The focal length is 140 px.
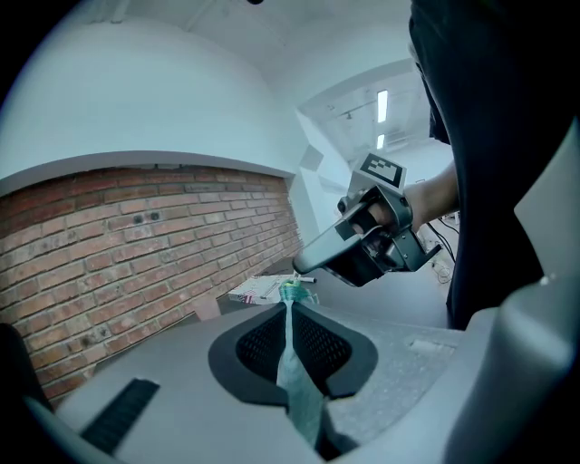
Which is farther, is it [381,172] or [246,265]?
[246,265]

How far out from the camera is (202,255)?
1.927 feet

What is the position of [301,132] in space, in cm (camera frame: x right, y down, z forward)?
(11.0, -91.7, 107.4)

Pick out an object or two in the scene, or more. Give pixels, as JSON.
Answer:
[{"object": "teal fabric", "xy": [292, 362]}]

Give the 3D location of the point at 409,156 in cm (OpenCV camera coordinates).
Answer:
(390.6, -254.7, 327.7)

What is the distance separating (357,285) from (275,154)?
1095mm

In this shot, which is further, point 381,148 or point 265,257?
point 381,148

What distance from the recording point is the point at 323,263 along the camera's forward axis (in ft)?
0.470

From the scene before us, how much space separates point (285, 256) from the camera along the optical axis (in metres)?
1.069

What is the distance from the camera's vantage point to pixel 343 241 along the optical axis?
5.56 inches

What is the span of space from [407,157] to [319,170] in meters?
4.192

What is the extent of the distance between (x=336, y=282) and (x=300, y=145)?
1.167 meters

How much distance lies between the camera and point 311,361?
74mm

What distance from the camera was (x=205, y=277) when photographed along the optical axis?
0.574 m

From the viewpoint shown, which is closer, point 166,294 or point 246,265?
point 166,294

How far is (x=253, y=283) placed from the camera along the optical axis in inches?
23.71

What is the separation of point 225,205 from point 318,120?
307.8cm

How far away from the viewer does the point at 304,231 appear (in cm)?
130.3
